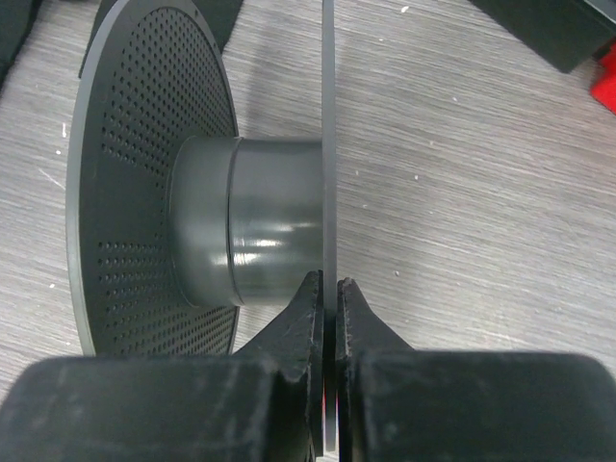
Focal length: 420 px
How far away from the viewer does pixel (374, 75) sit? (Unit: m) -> 0.304 m
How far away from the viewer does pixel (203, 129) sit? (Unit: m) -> 0.200 m
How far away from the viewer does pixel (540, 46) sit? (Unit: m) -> 0.279 m
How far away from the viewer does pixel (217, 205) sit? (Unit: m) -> 0.168 m
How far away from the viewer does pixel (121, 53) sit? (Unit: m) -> 0.138 m
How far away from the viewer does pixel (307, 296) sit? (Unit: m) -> 0.120 m
